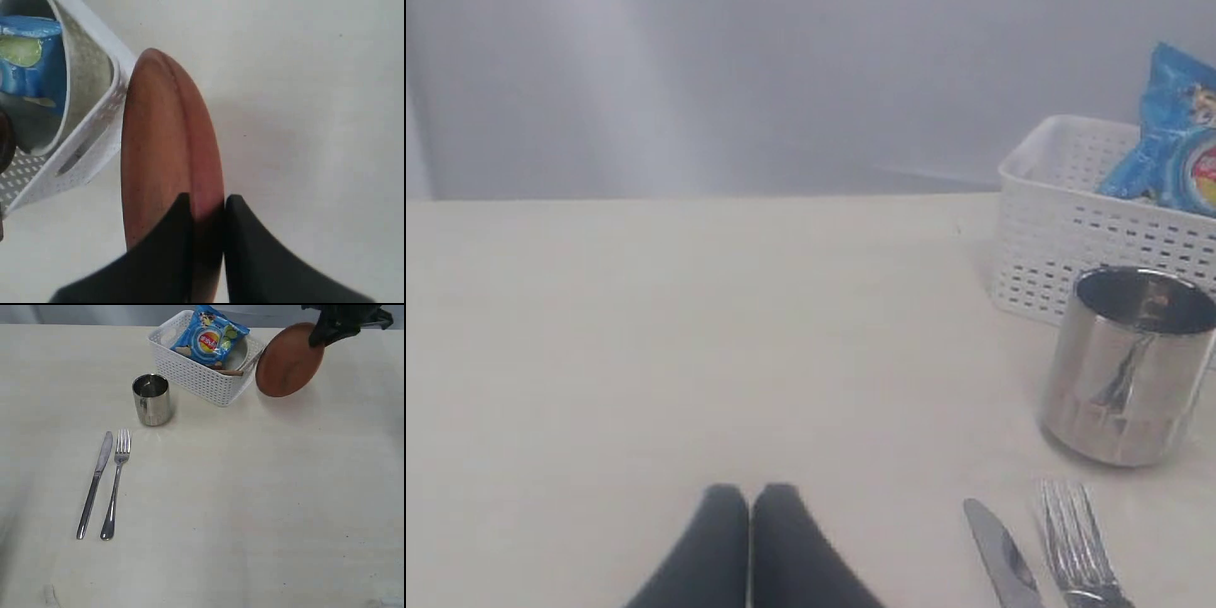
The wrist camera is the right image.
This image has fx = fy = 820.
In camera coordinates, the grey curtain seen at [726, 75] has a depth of 837 millimeters.
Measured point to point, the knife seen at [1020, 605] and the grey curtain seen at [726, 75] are 639 millimeters apart.
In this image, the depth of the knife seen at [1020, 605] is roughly 336 millimeters.
